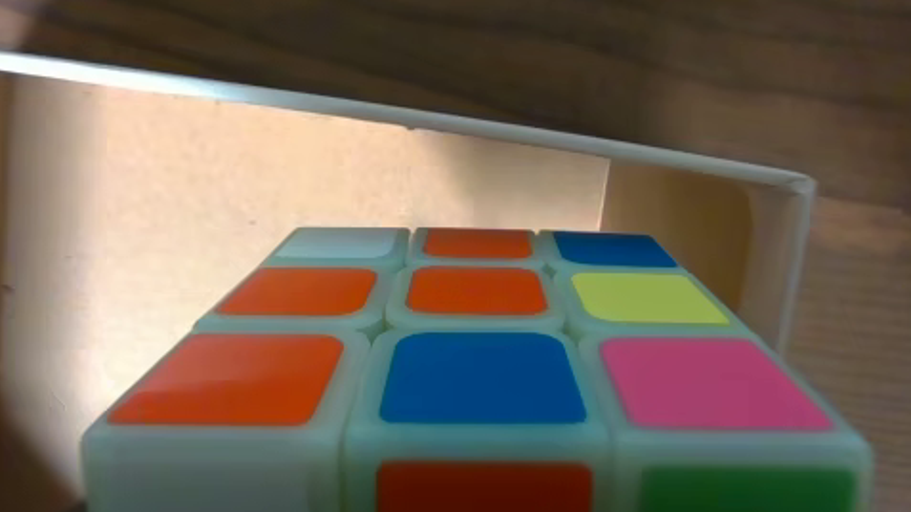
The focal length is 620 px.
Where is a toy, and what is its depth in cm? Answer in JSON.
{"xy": [564, 411], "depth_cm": 5.6}
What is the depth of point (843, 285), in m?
0.201
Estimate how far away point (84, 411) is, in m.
0.192
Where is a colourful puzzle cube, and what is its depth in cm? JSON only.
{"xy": [445, 297], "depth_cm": 8.1}
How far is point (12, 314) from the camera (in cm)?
18.7
